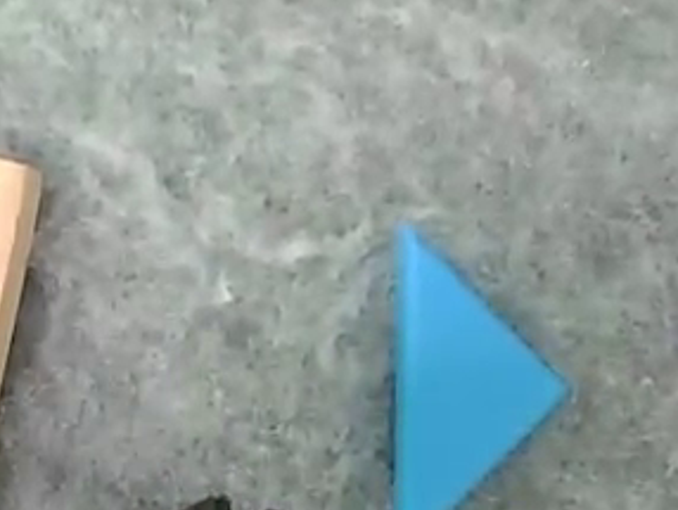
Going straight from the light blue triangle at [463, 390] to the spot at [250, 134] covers 5 cm.
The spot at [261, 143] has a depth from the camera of 16 cm.
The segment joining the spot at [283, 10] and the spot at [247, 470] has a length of 7 cm.
